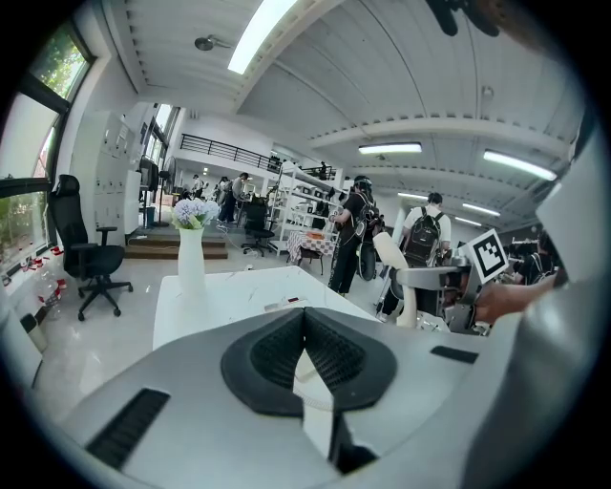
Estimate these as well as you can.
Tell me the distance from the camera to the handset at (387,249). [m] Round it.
0.2m
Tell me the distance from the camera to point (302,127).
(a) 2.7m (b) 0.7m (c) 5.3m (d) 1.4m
(a) 2.7m
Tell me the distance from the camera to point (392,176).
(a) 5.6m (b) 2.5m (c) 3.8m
(c) 3.8m
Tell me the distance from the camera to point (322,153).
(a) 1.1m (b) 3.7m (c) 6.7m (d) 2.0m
(b) 3.7m
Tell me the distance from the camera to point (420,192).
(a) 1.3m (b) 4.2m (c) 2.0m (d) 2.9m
(b) 4.2m
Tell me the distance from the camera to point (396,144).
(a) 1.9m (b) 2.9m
(a) 1.9m
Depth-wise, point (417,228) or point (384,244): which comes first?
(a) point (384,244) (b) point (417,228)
(a) point (384,244)
